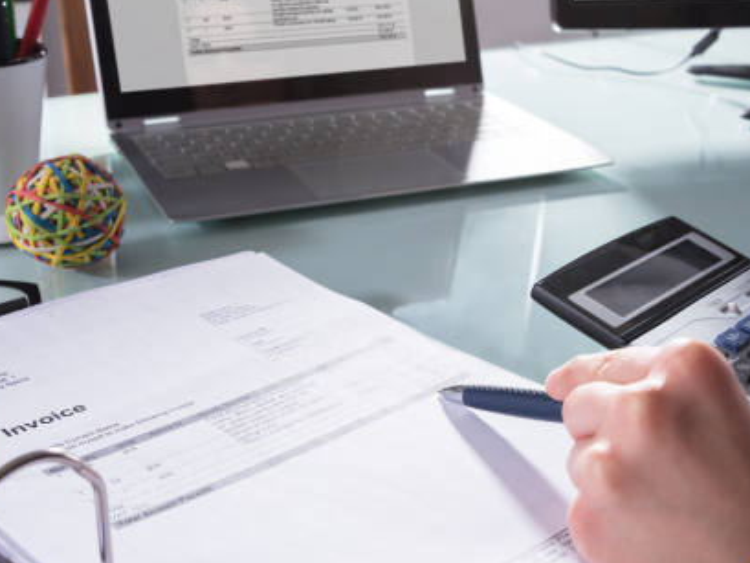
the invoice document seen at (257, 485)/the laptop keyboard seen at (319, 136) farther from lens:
laptop keyboard
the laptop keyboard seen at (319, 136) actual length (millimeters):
260
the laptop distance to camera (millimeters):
988
